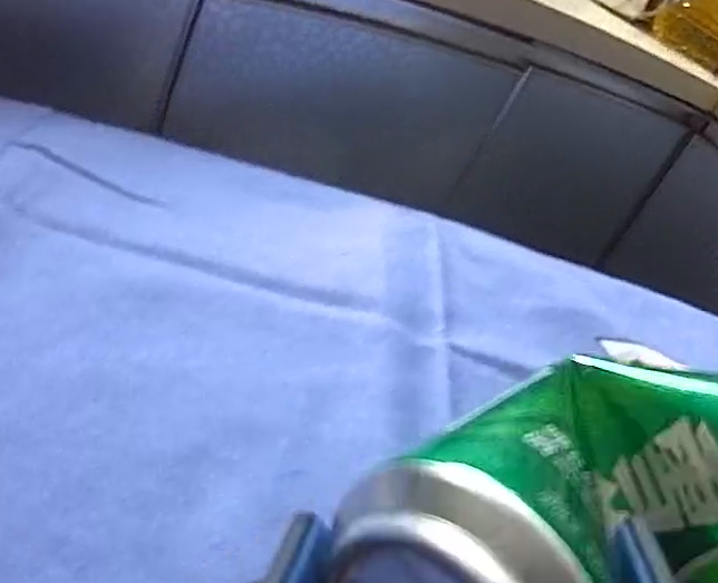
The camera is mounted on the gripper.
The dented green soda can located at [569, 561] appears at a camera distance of 3.5 in.
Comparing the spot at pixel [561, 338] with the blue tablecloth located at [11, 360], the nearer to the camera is the blue tablecloth located at [11, 360].
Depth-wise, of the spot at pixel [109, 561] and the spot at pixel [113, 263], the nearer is the spot at pixel [109, 561].
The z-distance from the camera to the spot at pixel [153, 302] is 11.6 in.
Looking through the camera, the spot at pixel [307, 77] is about 24.8 in away.
